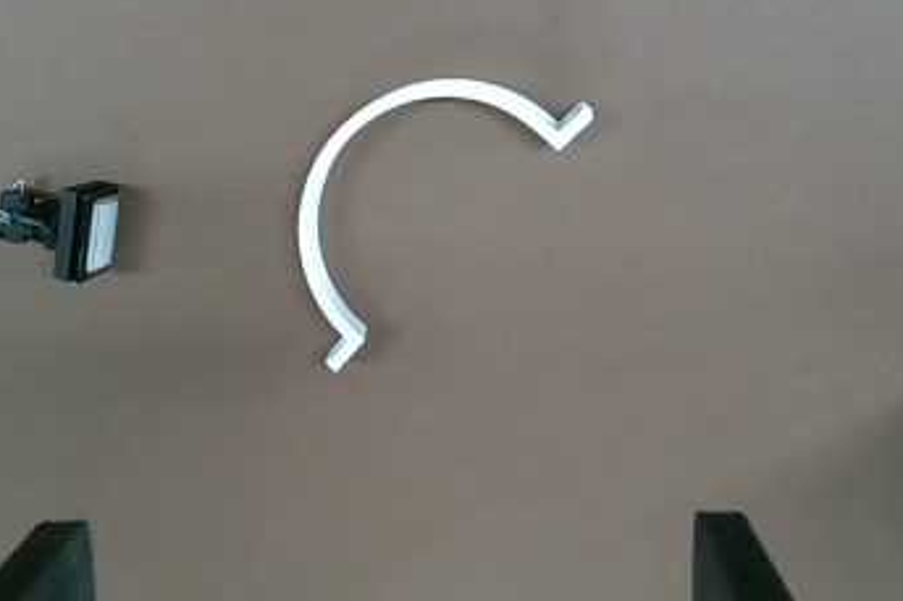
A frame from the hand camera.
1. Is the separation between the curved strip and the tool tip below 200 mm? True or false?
false
